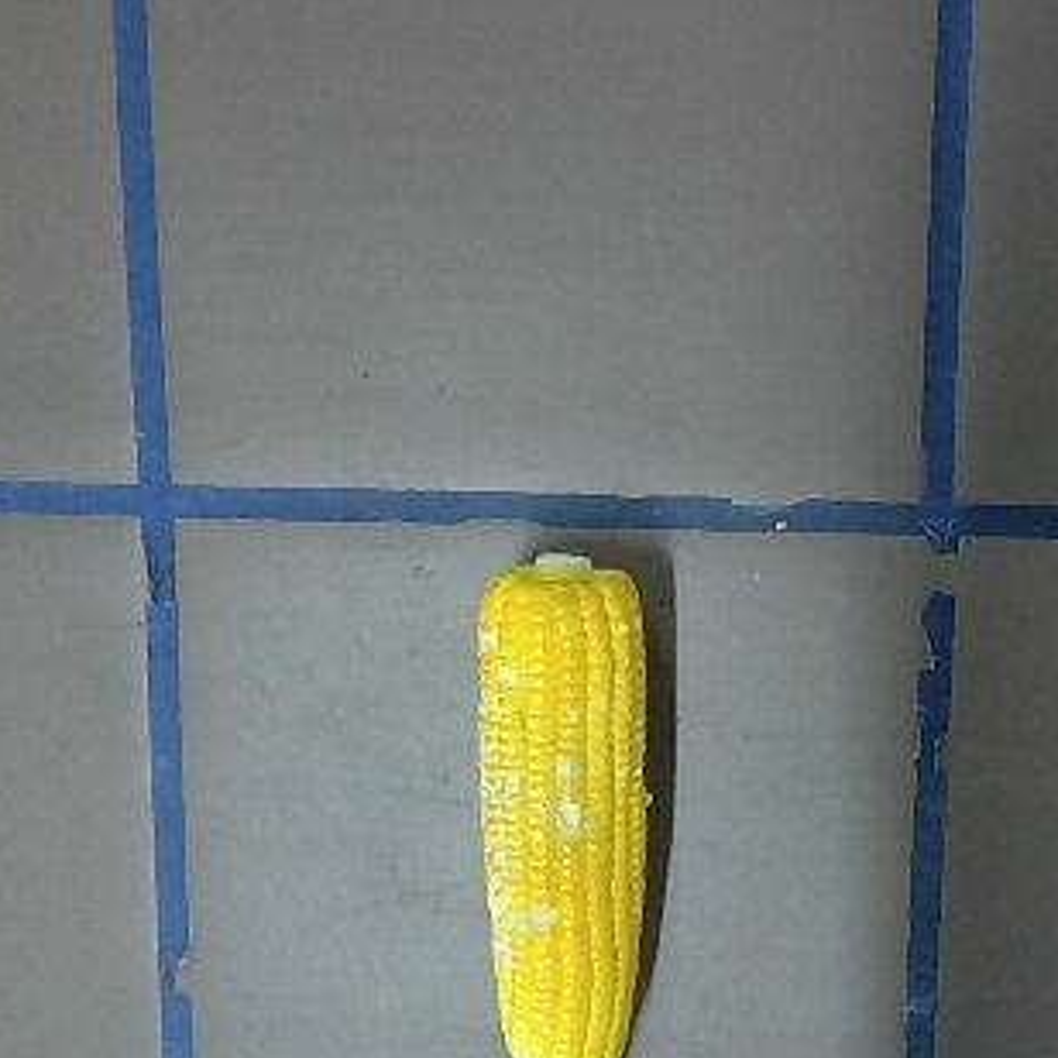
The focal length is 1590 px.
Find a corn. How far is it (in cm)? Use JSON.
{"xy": [561, 623], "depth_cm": 43.8}
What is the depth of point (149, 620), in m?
0.489
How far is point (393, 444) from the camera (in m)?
0.477
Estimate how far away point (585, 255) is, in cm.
46.5
